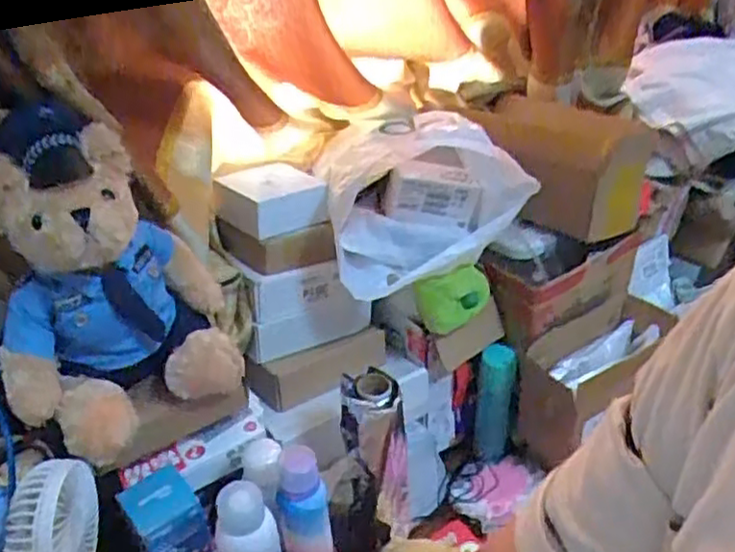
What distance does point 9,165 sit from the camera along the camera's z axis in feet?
1.671

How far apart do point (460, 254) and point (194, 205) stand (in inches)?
12.07

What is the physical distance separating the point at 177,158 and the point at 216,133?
5.5 centimetres

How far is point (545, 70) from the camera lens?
1.004 meters

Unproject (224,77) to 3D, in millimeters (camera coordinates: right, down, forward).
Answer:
(-148, -205, 714)

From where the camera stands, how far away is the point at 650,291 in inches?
44.27

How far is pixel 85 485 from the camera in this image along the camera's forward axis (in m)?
0.545

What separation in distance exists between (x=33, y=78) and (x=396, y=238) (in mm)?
402

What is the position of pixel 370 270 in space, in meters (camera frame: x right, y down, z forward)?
(0.003, -0.006, 0.780)

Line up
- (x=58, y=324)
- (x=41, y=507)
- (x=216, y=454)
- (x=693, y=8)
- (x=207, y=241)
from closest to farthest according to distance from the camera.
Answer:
(x=41, y=507), (x=58, y=324), (x=216, y=454), (x=207, y=241), (x=693, y=8)

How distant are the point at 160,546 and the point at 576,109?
0.770m

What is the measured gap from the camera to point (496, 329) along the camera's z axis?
2.798 feet

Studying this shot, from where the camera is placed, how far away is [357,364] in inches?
33.75

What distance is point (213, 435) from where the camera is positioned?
0.675 metres

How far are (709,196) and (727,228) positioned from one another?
7.5cm

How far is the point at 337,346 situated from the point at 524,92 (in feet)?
1.541

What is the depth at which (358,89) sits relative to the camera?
826 mm

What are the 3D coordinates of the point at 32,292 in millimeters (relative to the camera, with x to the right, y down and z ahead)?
(-271, 14, 549)

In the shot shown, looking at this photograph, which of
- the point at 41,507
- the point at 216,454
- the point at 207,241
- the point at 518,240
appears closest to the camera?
the point at 41,507

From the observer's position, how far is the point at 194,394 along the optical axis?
0.605 metres

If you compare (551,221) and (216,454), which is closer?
(216,454)

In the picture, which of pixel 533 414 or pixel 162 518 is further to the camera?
pixel 533 414

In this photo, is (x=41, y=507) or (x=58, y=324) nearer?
(x=41, y=507)
